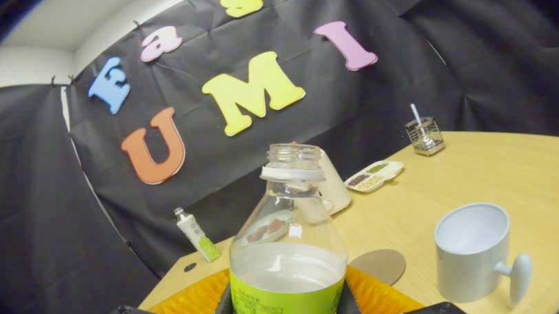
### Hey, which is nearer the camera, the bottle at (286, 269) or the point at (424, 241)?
The bottle at (286, 269).

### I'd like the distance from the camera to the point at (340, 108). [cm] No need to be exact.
About 79 cm.

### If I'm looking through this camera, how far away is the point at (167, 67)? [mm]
About 849 mm.

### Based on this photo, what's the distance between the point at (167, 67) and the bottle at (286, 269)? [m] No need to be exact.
About 1.07 m.

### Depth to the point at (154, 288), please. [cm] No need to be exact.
About 50 cm.

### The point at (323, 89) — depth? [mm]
About 799 mm.

